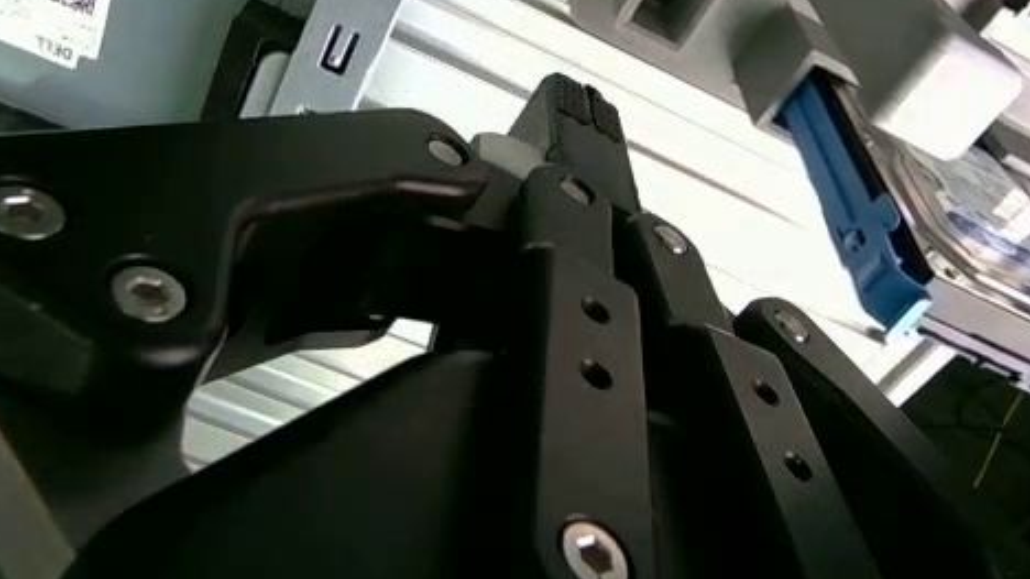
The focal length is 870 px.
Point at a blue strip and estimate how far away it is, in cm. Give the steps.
Position in the image: (859, 216)
Endpoints: (825, 219), (886, 193)
Size in the image = sqrt((886 - 825)^2 + (219 - 193)^2) = 66 px
Physical size: about 2.1 cm
Depth = focal length * physical size / size in the image = 870 * 2.1 / 66 = 27.7 cm
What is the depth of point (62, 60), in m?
0.207
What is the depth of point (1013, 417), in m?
1.557
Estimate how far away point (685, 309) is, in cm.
11.1
